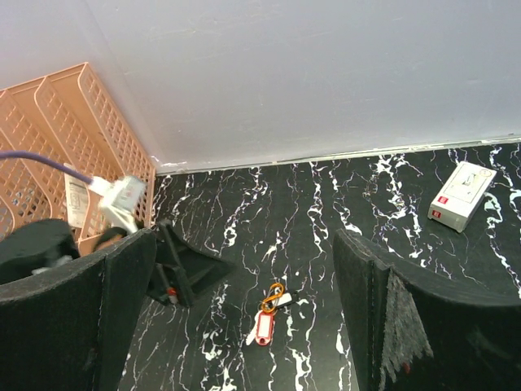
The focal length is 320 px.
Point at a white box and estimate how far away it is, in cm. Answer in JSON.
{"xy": [461, 195], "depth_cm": 48.7}
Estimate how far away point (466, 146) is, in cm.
59.6
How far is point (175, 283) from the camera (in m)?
0.344
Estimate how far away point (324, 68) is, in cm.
55.8
